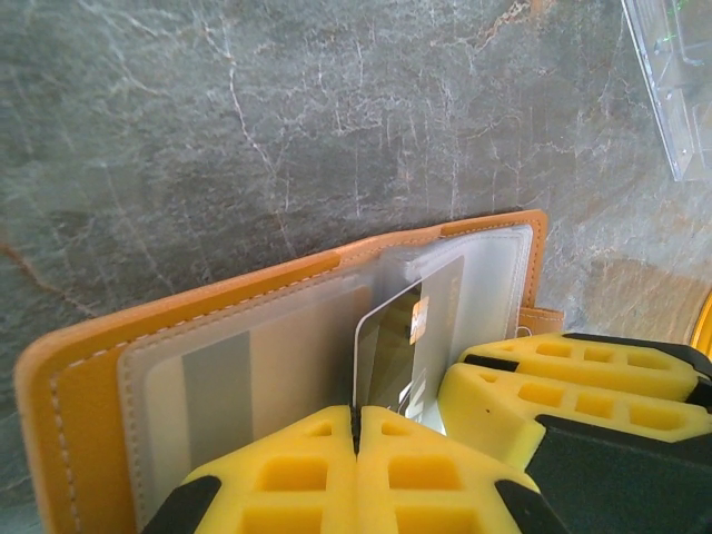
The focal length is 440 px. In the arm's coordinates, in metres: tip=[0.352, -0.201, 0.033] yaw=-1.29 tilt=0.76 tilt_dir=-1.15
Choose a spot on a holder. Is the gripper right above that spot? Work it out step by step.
Holder: at (68, 377)
Where the gripper would land: (327, 408)
Gap right in the picture ≈ -0.046 m
Gap up in the picture ≈ 0.031 m
Picture right, in the arm's axes = (cos(yaw), sin(yaw)) = (cos(-1.29), sin(-1.29)) = (0.277, -0.961)
Picture up, in the arm's axes = (-sin(yaw), cos(yaw)) = (0.961, 0.277)
Move = gap right · picture right + gap up · picture up = -0.046 · (0.277, -0.961) + 0.031 · (0.961, 0.277) = (0.017, 0.053) m
Target = tip + move = (0.352, -0.201) + (0.017, 0.053) = (0.369, -0.148) m
Distance to move = √(0.017² + 0.053²) = 0.056 m
Lined up (within 0.02 m)? 0.056 ≥ 0.02, so no
